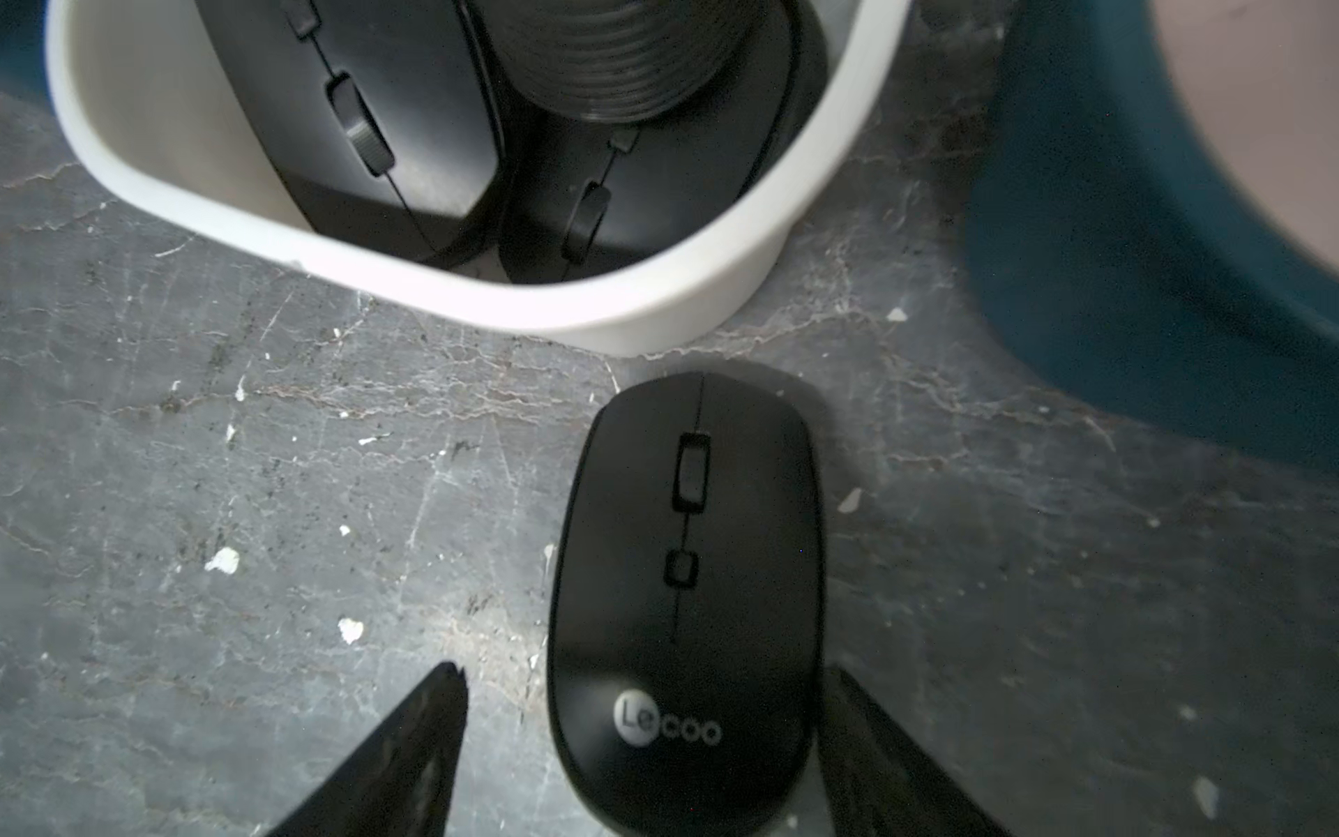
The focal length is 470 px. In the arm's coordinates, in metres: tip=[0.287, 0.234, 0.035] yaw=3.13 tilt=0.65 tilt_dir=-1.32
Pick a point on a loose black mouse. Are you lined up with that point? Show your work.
Loose black mouse: at (689, 580)
Spot straight below the gripper: (647, 686)
Gap right in the image: about 0.009 m
Gap up in the image: about 0.020 m
Image right, in the arm's axes = (cos(yaw), sin(yaw)) = (cos(3.13), sin(3.13)) = (-1.000, 0.012)
Image up, in the arm's axes = (-sin(yaw), cos(yaw)) = (-0.012, -1.000)
Move = gap right * image right + gap up * image up = 0.009 * (-1.000, 0.012) + 0.020 * (-0.012, -1.000) = (-0.009, -0.020) m
New position = tip + move = (0.287, 0.234) + (-0.009, -0.020) = (0.278, 0.214) m
Length of the move = sqrt((-0.009)^2 + (-0.020)^2) = 0.022 m
Lined up (within 0.02 m)? 0.022 >= 0.02, so no
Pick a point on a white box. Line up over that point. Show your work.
White box: at (507, 312)
Spot straight below the gripper: (647, 686)
Gap right in the image: about -0.012 m
Gap up in the image: about 0.058 m
Image right, in the arm's axes = (cos(yaw), sin(yaw)) = (cos(3.13), sin(3.13)) = (-1.000, 0.012)
Image up, in the arm's axes = (-sin(yaw), cos(yaw)) = (-0.012, -1.000)
Move = gap right * image right + gap up * image up = -0.012 * (-1.000, 0.012) + 0.058 * (-0.012, -1.000) = (0.011, -0.058) m
New position = tip + move = (0.287, 0.234) + (0.011, -0.058) = (0.298, 0.176) m
Length of the move = sqrt(0.011^2 + (-0.058)^2) = 0.059 m
Lined up already (within 0.02 m)? 0.059 >= 0.02, so no
